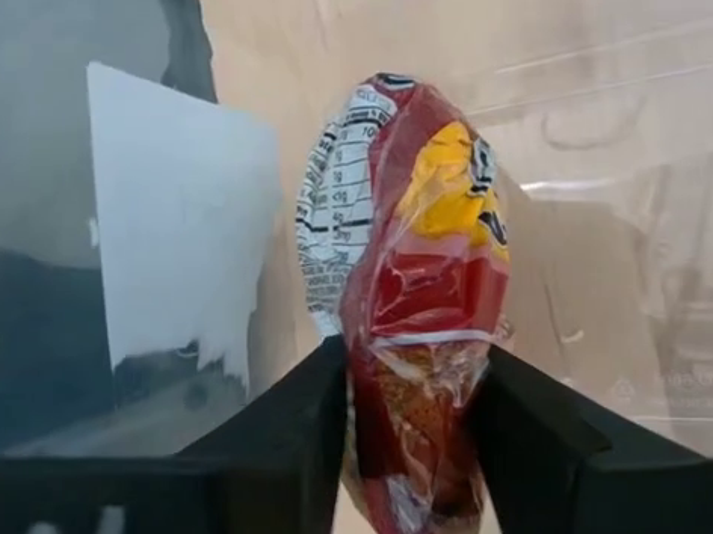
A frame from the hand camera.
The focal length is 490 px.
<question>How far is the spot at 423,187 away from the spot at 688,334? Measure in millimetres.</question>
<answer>Approximately 120 millimetres.</answer>
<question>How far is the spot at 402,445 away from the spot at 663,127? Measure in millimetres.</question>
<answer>Approximately 135 millimetres.</answer>
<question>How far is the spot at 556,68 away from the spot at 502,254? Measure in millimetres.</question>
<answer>Approximately 109 millimetres.</answer>
